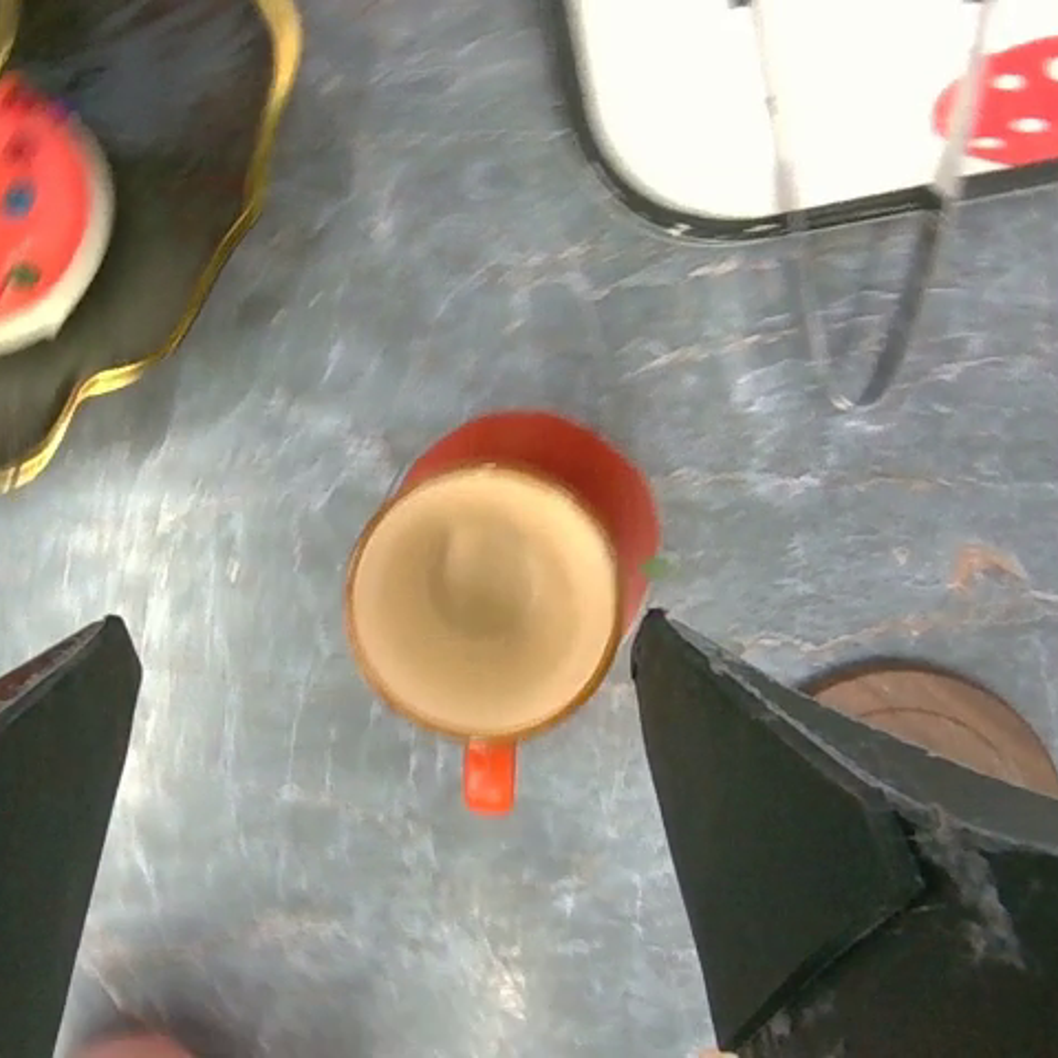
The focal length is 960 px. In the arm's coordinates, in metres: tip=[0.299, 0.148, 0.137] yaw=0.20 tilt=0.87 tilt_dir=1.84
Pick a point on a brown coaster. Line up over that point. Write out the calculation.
Brown coaster: at (909, 699)
Going straight down, the gripper lands at: (413, 598)
Error right in the image: about 0.133 m
Error up in the image: about -0.032 m
Image right, in the arm's axes = (cos(yaw), sin(yaw)) = (cos(0.20), sin(0.20)) = (0.980, 0.199)
Image up, in the arm's axes = (-sin(yaw), cos(yaw)) = (-0.199, 0.980)
Move = error right * image right + error up * image up = 0.133 * (0.980, 0.199) + (-0.032) * (-0.199, 0.980) = (0.137, -0.005) m
Goal = tip + move = (0.299, 0.148) + (0.137, -0.005) = (0.436, 0.143) m
Length of the move = sqrt(0.137^2 + (-0.005)^2) = 0.137 m
Lined up already (within 0.02 m)? 0.137 >= 0.02, so no
